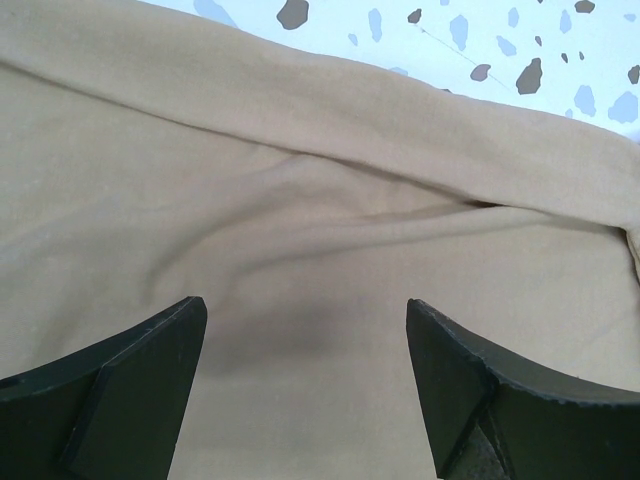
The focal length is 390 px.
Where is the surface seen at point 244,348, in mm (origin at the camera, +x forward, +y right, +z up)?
(190, -40, -51)

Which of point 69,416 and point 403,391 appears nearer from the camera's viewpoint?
point 69,416

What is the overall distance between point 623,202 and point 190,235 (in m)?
0.242

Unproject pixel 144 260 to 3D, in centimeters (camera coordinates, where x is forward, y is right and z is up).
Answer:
(18.1, -8.5, -0.8)

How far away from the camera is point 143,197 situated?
0.598ft

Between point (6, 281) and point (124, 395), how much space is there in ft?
0.423

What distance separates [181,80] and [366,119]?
9.4 cm

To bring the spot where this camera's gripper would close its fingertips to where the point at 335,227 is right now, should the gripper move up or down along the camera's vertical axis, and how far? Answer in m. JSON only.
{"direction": "up", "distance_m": 0.032}

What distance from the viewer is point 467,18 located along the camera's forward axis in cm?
21.8

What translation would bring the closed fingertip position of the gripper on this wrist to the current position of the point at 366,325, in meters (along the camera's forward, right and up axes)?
(0.054, 0.029, -0.018)

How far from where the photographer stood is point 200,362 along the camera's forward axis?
0.610 ft

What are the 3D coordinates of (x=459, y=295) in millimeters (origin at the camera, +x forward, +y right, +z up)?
(212, 72, -28)

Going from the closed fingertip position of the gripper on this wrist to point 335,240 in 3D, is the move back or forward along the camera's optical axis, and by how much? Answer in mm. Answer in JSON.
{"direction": "forward", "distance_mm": 50}

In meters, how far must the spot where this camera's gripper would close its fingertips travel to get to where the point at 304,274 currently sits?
0.049

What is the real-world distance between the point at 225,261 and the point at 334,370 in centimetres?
7.8

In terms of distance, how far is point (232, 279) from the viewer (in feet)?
0.620

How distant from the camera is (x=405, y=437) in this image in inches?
8.05

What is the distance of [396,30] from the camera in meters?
0.210

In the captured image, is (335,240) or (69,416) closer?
(69,416)

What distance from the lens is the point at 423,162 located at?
0.208 m

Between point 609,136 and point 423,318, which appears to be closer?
point 423,318

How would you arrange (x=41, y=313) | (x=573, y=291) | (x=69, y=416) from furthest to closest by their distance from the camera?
(x=573, y=291) > (x=41, y=313) > (x=69, y=416)

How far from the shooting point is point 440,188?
210 mm

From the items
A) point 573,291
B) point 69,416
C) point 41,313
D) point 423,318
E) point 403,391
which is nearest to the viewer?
point 69,416

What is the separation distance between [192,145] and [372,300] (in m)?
0.119

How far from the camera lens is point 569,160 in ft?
0.735

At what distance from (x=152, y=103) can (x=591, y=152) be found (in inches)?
9.62
